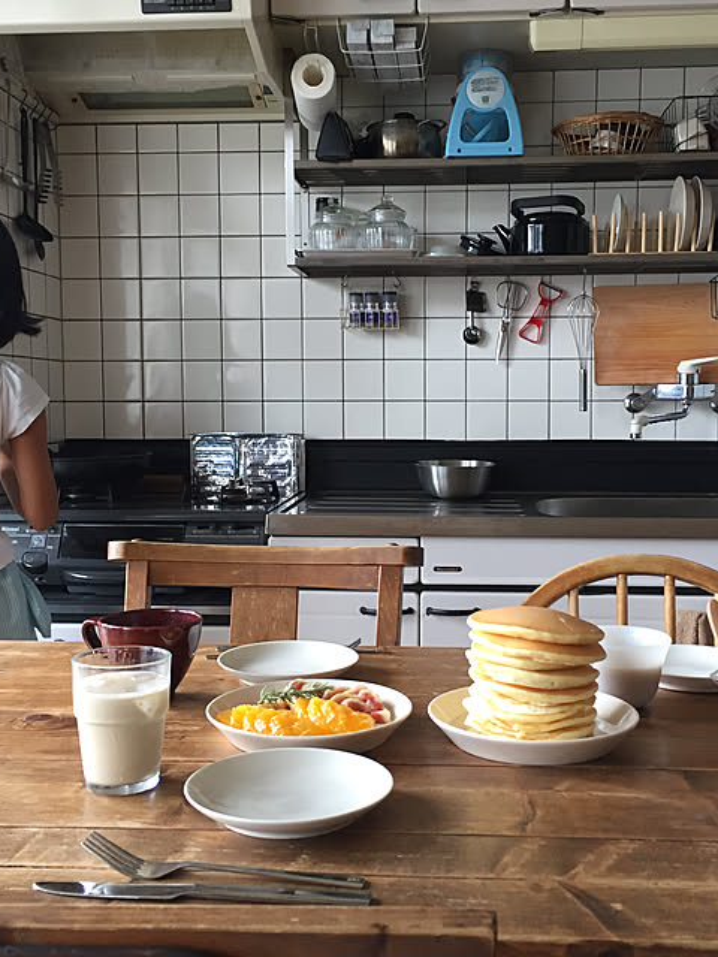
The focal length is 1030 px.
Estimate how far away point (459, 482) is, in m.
2.926
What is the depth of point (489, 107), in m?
2.840
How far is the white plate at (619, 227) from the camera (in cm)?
295.5
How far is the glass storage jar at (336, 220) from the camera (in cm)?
295.1
